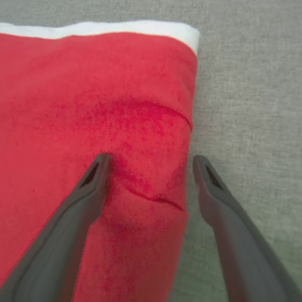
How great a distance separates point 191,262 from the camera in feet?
0.363

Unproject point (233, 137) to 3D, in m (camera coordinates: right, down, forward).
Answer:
(0.047, -0.008, 0.119)

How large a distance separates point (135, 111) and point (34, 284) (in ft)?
0.257

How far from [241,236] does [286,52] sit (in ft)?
0.384

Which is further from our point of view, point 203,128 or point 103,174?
point 203,128

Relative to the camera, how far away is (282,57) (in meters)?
0.124

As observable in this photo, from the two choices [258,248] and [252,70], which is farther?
[252,70]

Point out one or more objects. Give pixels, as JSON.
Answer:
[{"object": "red garment", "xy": [52, 125]}]

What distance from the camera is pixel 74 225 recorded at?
0.069 m

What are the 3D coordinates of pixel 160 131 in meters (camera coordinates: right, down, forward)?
(0.004, -0.010, 0.101)

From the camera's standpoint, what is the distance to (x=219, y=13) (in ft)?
0.472

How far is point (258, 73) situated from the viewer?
0.125 m

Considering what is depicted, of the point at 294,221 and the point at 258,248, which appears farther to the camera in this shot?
the point at 294,221

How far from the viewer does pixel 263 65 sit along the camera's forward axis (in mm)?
126

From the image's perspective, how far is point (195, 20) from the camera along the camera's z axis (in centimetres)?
14.7

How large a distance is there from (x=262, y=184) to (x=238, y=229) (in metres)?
0.051

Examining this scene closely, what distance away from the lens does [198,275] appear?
10.9 centimetres

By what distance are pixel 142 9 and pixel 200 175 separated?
0.146 metres
